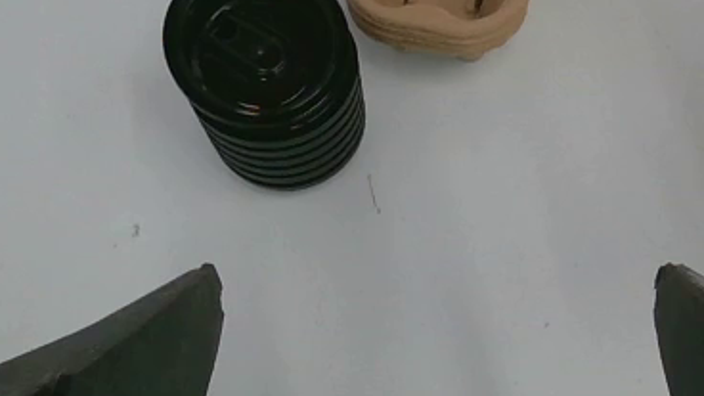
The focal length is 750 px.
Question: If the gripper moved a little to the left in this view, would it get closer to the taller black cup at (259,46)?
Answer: yes

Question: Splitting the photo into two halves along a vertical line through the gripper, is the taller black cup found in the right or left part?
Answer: left

